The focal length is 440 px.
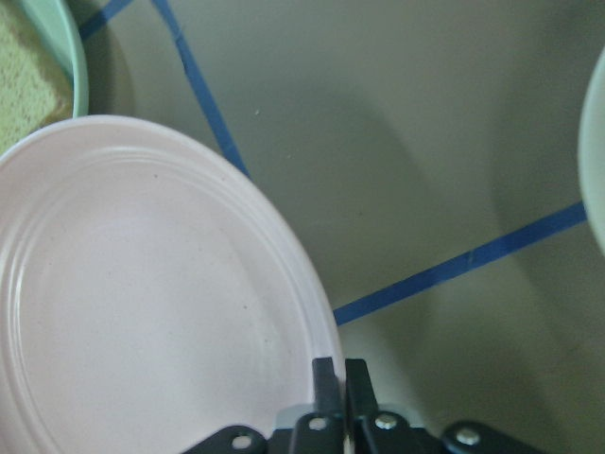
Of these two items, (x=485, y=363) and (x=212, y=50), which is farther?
(x=212, y=50)

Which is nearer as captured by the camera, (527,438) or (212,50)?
(527,438)

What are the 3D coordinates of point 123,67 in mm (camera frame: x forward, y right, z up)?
(280, -118, 100)

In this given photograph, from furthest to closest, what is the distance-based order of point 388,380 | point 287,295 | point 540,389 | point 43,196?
point 388,380, point 540,389, point 43,196, point 287,295

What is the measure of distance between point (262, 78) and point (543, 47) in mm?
146

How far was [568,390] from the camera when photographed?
0.225 metres

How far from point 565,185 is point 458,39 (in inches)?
3.52

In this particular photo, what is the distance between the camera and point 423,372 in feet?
0.821

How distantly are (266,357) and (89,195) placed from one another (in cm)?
10.7

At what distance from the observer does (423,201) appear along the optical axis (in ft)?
0.781

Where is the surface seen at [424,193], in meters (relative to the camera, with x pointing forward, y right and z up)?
(0.237, 0.061, 0.017)

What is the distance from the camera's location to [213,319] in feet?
0.629

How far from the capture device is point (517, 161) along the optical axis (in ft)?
0.724

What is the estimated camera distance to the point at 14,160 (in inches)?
7.29

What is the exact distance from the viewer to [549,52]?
0.687 ft

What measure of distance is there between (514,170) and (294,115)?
0.121 m

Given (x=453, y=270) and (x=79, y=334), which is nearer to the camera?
(x=79, y=334)

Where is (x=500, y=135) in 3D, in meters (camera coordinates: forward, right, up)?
(0.221, 0.095, 0.045)

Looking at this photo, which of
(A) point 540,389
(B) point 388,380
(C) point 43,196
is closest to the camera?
(C) point 43,196

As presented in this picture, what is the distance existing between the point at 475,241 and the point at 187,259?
146 millimetres

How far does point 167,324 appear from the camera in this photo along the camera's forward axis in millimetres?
199

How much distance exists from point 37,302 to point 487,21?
0.260 metres

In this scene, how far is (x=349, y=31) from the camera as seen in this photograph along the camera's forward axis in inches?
9.30
